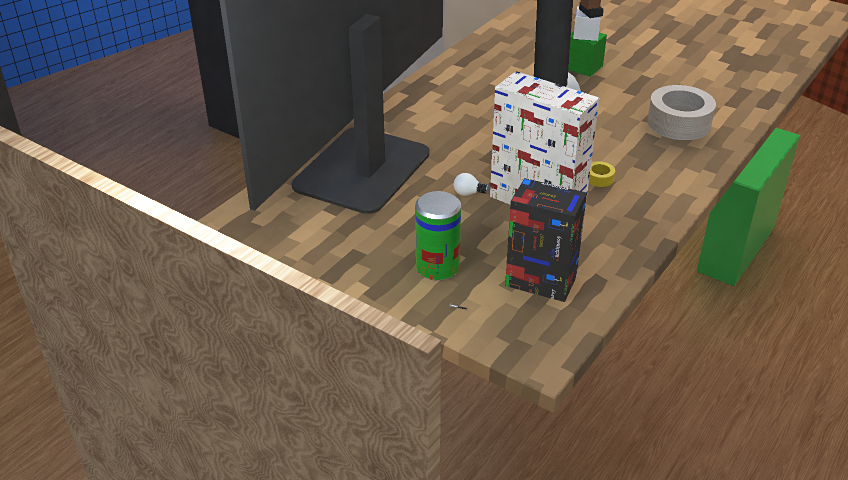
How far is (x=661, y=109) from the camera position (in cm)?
171.3

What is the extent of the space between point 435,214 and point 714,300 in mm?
1602

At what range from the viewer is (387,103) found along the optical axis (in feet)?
5.996

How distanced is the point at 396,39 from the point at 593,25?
0.450 meters

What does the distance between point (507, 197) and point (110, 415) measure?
695 mm

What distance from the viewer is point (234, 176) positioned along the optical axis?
126.30 inches

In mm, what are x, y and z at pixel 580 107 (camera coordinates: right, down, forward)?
(231, -195, 1408)

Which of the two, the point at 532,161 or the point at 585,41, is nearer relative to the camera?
the point at 532,161

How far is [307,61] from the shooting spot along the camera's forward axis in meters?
1.377

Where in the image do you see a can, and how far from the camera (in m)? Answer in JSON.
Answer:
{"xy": [437, 235], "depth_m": 1.363}

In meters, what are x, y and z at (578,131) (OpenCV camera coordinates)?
(0.228, -0.160, 1.410)

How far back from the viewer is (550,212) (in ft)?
4.257

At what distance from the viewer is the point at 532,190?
1.332m

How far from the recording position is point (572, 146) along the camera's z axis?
4.692 feet

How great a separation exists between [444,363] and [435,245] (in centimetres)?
119.2

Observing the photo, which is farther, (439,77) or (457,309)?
(439,77)

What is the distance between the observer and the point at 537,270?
4.485 feet

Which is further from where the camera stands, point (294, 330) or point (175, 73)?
point (175, 73)
